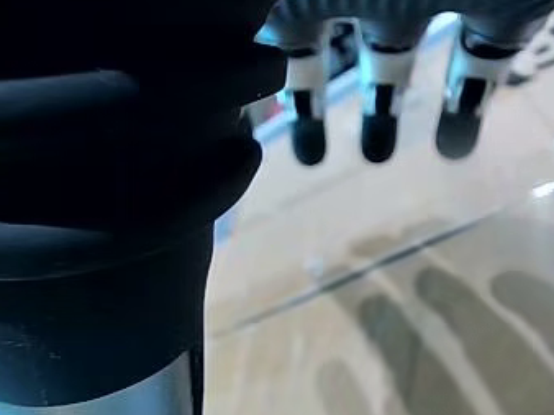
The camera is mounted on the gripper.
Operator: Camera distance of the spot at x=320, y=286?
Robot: 22.1 cm
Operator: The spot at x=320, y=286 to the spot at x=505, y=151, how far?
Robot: 10.2 cm
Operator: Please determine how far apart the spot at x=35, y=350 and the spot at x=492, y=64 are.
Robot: 12.1 cm
